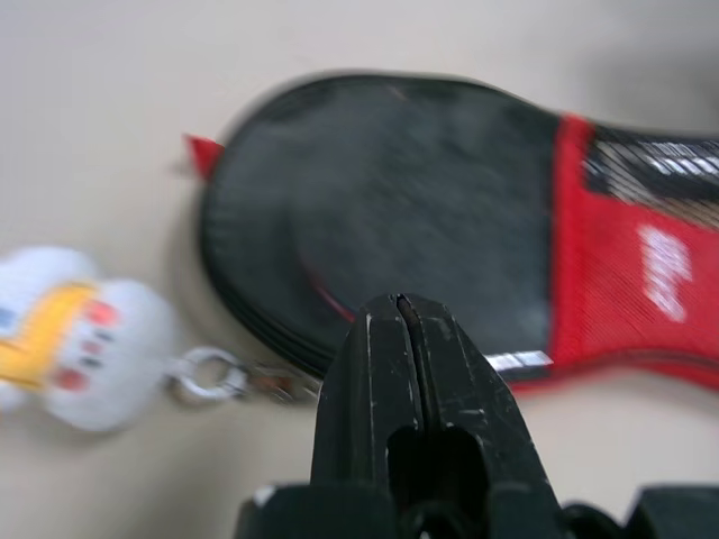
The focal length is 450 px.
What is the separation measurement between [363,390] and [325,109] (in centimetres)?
16.0

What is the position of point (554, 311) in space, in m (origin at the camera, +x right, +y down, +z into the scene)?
(0.068, 0.014, 0.154)

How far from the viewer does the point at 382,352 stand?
2.74 inches

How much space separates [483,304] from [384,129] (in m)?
0.089

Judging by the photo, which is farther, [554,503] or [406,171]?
[406,171]

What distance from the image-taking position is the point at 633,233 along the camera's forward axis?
0.173 m

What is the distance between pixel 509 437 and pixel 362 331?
0.089ft

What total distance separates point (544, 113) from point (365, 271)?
11.2 centimetres

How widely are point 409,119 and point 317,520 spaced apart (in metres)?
0.177

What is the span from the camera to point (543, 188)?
19.0cm

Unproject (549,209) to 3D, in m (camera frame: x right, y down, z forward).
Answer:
(0.080, -0.026, 0.185)

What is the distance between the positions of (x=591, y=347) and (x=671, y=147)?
99 millimetres

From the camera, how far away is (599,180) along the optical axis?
19.1cm

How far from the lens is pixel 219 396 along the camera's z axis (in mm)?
153

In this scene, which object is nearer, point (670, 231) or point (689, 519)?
point (689, 519)

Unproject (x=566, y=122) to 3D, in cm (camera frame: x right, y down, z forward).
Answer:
(9.4, -6.8, 20.0)

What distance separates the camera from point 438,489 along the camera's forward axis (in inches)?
2.44

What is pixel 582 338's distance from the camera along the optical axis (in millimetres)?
165

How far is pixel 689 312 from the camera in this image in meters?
0.164

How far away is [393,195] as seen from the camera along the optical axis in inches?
6.94
